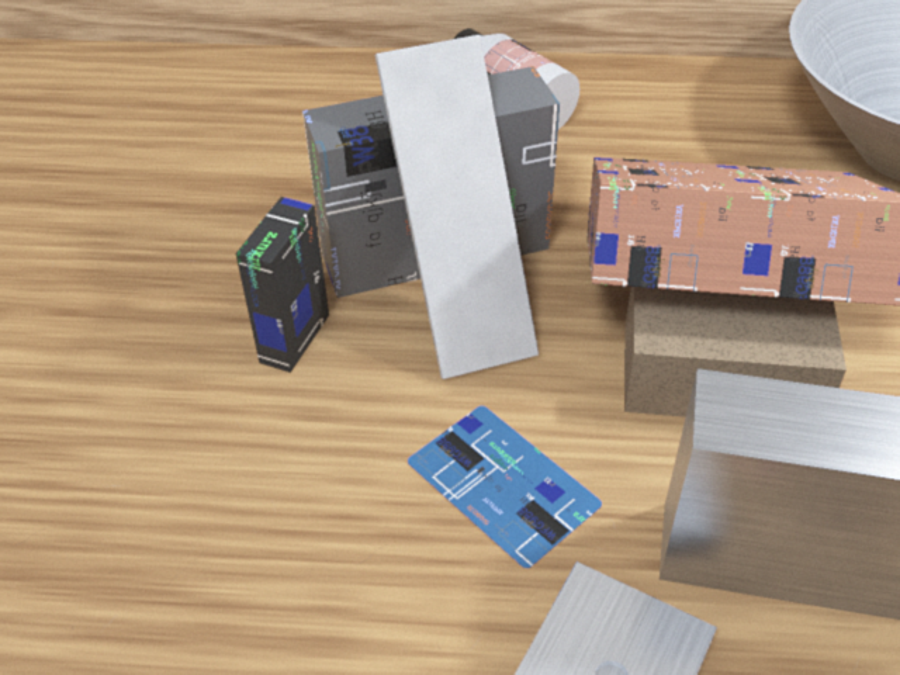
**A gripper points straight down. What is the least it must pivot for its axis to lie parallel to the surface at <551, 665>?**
90°

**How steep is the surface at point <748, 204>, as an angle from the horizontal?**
58°

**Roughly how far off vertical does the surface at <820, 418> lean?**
90°

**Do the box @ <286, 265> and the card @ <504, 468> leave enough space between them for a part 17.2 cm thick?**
Nope

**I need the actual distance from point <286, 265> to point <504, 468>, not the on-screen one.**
15.0 cm

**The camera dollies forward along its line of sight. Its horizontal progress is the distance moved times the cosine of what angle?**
47°

